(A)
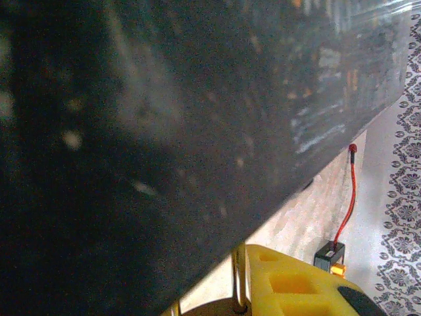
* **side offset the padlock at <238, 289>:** Right 1 centimetre.
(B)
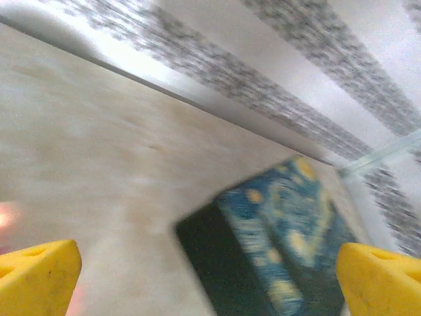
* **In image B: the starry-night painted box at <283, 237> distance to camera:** 28 centimetres.
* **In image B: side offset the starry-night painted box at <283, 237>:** Right 8 centimetres.
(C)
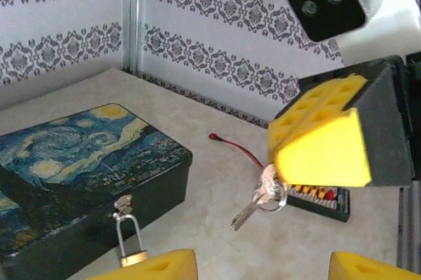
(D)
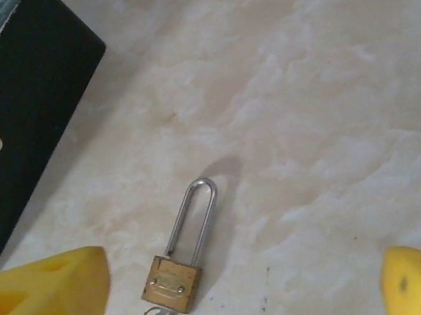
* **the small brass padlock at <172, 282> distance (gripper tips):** 15 centimetres.
